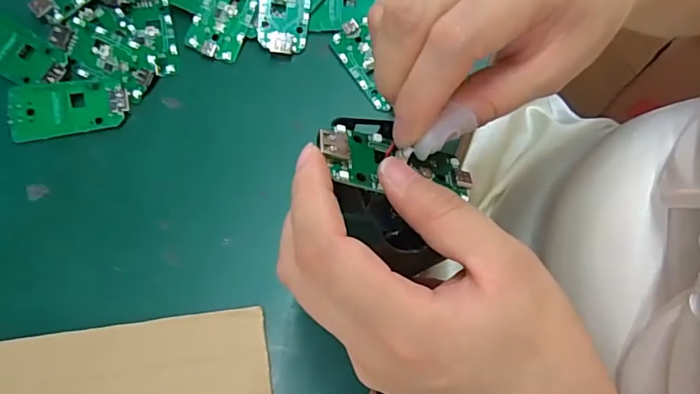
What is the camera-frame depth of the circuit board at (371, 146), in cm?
19.6
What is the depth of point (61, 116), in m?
0.277
